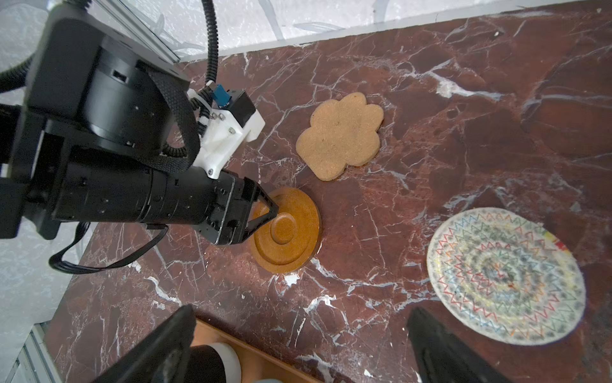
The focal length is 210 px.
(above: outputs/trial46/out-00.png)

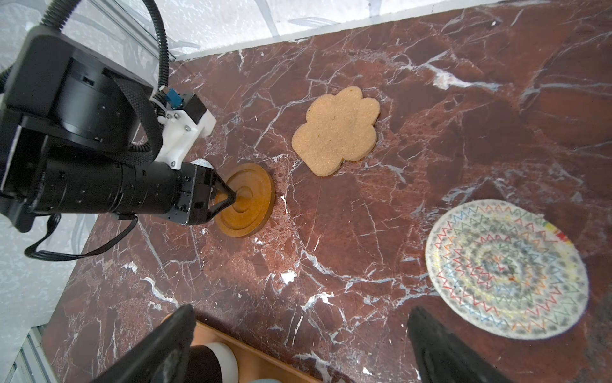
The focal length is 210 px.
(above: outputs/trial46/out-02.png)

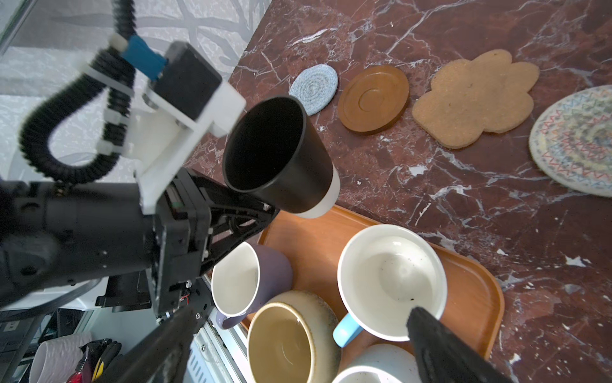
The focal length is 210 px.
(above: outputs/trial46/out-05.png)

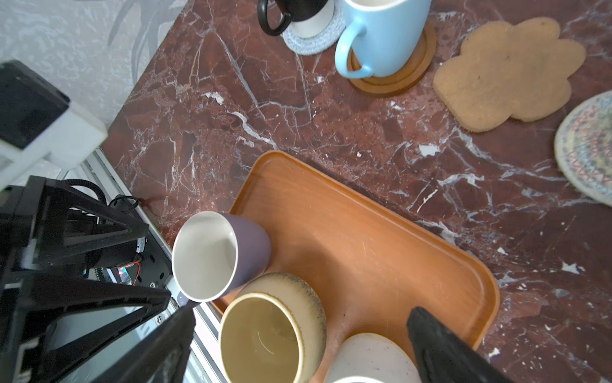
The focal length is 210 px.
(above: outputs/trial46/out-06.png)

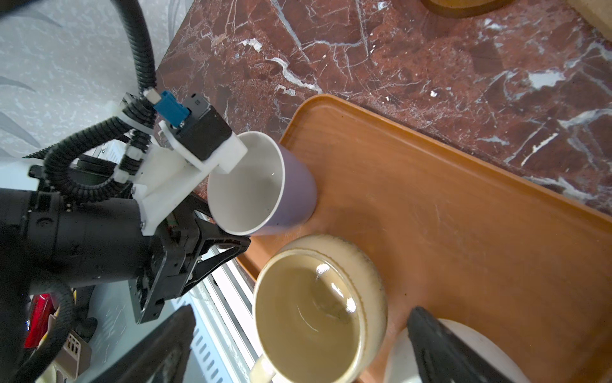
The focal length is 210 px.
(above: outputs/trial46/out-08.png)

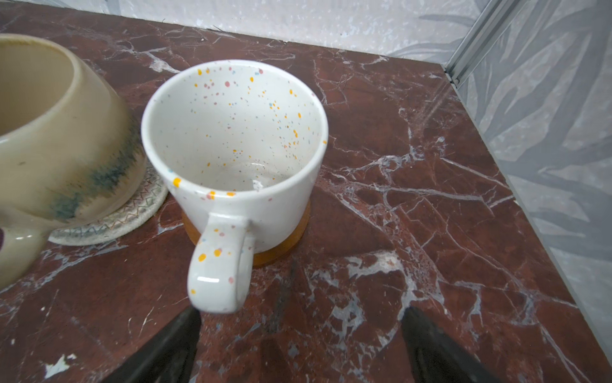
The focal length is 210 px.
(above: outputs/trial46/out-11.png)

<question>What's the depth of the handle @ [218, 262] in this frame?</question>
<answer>8cm.</answer>
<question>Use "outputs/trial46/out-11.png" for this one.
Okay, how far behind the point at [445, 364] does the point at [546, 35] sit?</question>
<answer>23cm.</answer>
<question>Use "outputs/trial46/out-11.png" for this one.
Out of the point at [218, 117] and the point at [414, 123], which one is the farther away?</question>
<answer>The point at [414, 123].</answer>
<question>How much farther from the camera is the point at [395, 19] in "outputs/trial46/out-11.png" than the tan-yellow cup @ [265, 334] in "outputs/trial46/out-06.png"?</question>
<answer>13cm.</answer>
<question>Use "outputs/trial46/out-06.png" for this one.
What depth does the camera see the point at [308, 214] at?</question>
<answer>29cm.</answer>
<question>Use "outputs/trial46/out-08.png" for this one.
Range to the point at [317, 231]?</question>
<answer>25cm.</answer>
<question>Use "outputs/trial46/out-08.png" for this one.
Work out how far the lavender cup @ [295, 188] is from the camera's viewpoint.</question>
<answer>20cm.</answer>
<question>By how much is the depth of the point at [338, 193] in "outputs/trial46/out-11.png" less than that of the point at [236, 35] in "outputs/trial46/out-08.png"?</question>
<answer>14cm.</answer>
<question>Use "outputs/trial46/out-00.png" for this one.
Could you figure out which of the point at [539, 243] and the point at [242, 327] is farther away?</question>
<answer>The point at [242, 327].</answer>
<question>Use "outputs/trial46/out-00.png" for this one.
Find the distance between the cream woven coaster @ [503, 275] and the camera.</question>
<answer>19cm.</answer>
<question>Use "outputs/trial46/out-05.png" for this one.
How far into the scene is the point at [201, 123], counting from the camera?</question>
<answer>13cm.</answer>
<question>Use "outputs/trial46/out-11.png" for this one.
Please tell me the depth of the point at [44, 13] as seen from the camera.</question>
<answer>30cm.</answer>
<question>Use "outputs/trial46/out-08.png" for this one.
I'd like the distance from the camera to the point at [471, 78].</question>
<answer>20cm.</answer>
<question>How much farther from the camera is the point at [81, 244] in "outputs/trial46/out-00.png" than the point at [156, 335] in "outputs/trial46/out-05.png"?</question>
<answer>48cm.</answer>
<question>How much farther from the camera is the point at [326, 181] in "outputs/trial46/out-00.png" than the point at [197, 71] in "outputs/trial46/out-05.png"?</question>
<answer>18cm.</answer>
